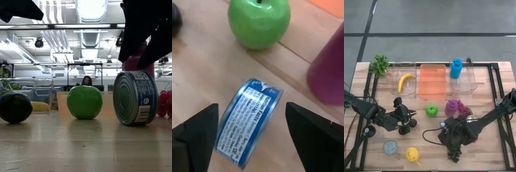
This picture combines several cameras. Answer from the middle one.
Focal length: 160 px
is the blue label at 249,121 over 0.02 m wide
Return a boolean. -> True
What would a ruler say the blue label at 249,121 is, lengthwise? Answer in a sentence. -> The true length of the blue label at 249,121, not its pixel size, is 0.074 m.
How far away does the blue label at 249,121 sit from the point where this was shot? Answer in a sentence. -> From where the picture was taken, the blue label at 249,121 is about 0.119 m away.
